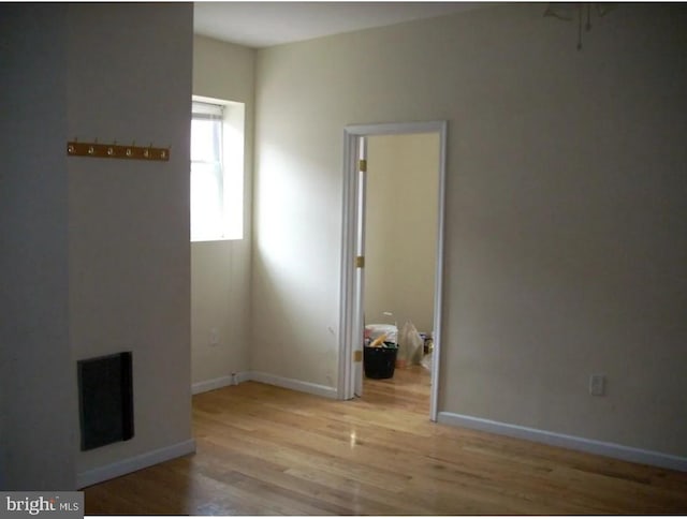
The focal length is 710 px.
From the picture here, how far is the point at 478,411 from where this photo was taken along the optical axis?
4520mm

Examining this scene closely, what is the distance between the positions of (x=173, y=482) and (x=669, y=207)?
9.85 ft

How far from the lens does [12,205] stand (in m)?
3.33

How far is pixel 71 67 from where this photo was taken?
3332 millimetres

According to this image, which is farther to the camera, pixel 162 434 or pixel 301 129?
pixel 301 129

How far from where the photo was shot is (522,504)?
11.2ft

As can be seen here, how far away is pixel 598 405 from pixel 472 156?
168cm

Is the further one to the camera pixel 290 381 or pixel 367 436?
pixel 290 381

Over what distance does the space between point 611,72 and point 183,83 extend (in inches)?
93.7

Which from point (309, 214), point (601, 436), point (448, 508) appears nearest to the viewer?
point (448, 508)

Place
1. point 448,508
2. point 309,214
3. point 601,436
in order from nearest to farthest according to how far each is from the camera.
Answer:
point 448,508 < point 601,436 < point 309,214

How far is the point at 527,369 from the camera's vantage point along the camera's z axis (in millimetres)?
4316

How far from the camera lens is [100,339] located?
3535mm

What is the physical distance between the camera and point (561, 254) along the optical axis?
13.6 feet

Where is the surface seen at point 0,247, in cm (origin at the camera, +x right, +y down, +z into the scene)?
(-162, -6, 334)

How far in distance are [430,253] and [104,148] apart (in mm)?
3888

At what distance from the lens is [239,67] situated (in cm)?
537

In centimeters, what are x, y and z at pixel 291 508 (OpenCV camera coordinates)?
(-25, 117, 332)

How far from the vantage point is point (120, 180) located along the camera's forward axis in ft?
11.8

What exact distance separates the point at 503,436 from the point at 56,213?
114 inches

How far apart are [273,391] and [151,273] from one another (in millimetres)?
1931

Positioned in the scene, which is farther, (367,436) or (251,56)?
(251,56)

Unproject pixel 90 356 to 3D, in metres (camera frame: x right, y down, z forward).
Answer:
(-1.25, 0.48, 3.50)
